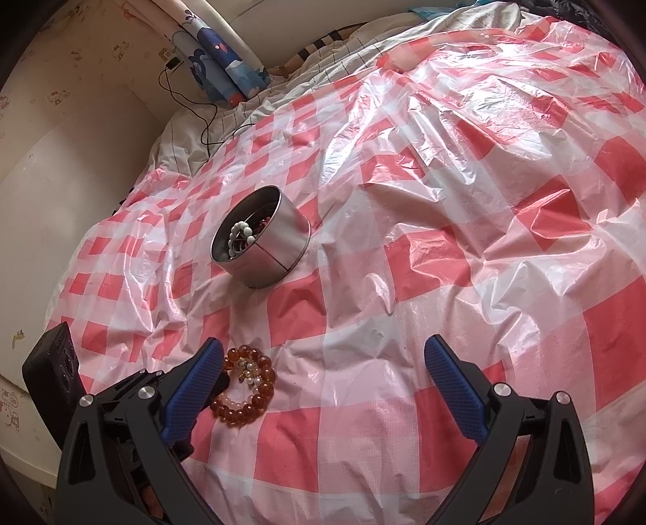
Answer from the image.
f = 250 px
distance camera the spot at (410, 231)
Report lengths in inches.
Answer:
6.9 in.
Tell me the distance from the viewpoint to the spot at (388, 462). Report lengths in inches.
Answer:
3.5 in.
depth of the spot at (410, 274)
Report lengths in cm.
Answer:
15.4 cm.
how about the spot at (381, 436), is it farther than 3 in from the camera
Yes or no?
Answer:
Yes.
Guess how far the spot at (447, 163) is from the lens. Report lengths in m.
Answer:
0.179 m.
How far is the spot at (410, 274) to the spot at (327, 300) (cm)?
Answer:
6.3 cm.
